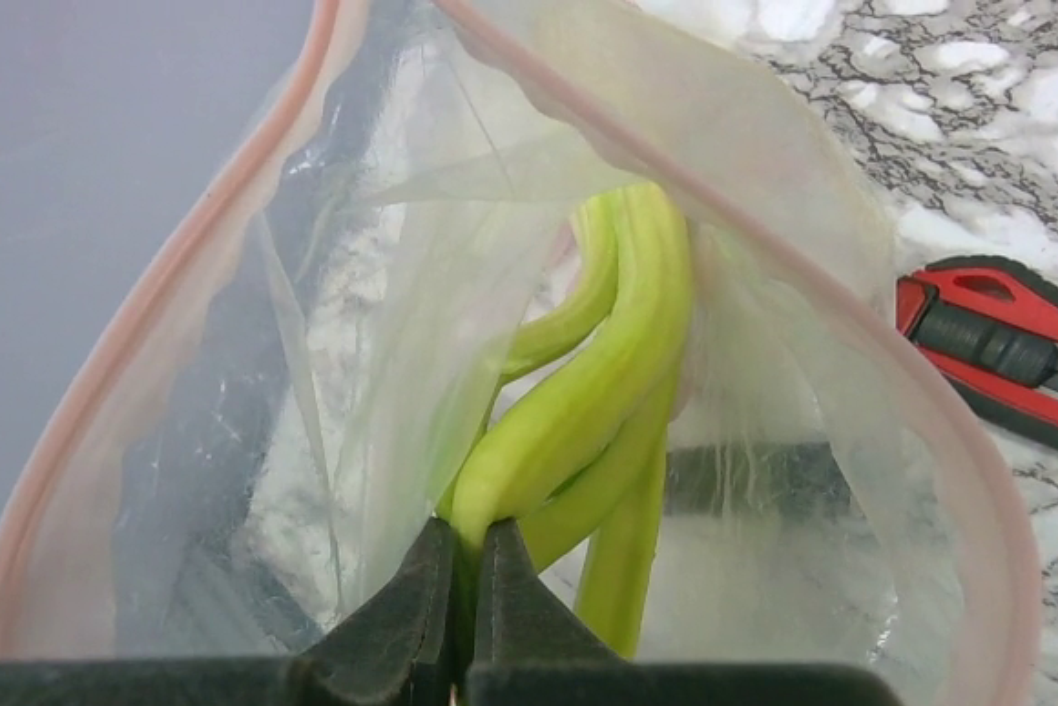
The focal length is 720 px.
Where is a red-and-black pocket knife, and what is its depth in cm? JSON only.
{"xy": [1002, 332], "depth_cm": 19.1}
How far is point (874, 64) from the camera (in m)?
0.24
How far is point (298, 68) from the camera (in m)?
0.43
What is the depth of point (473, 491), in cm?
13.7
